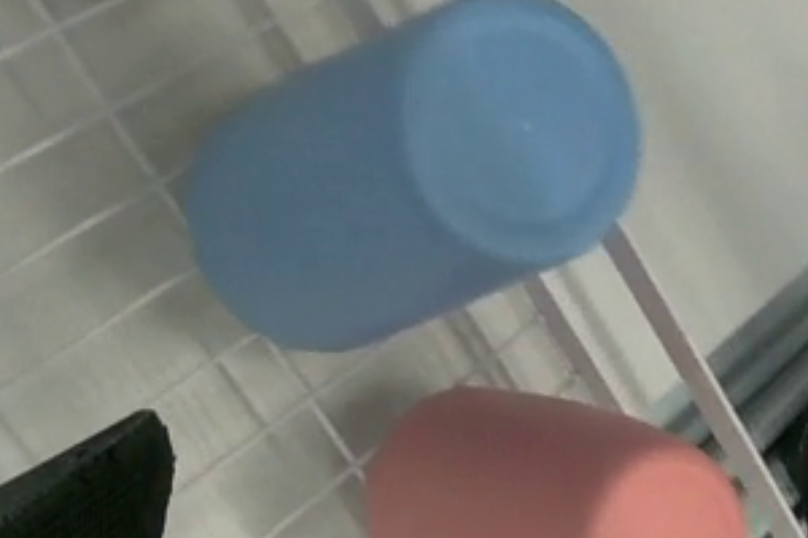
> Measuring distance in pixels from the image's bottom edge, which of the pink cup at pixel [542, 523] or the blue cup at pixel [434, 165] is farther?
The blue cup
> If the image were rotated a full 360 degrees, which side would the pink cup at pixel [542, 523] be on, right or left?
Right
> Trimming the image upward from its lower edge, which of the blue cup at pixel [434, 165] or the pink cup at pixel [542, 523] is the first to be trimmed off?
The pink cup
